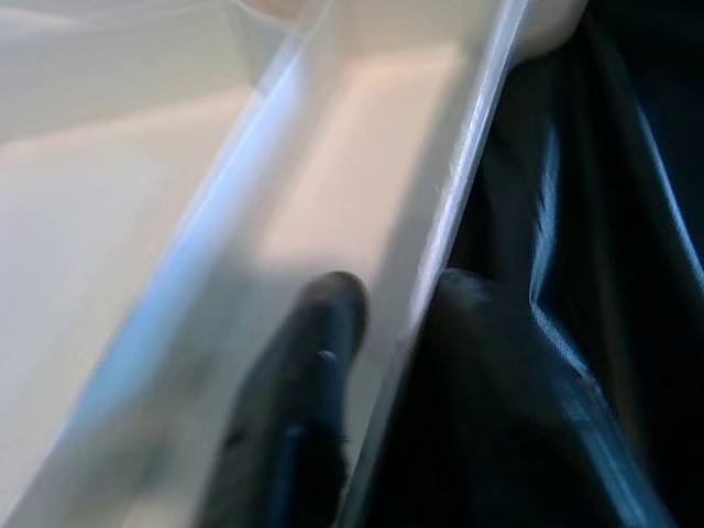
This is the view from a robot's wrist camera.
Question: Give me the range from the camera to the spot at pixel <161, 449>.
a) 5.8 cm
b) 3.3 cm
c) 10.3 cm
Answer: c

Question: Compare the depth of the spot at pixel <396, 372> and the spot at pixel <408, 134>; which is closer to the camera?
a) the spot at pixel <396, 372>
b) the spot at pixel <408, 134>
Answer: a

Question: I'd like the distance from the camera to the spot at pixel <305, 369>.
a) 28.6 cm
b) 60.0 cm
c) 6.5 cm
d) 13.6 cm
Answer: c

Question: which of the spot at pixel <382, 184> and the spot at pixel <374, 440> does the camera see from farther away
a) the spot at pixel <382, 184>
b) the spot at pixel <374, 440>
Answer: a

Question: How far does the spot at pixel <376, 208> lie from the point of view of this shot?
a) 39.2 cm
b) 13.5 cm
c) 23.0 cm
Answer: b

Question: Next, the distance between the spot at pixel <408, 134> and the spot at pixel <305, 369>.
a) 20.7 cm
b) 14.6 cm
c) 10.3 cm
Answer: c

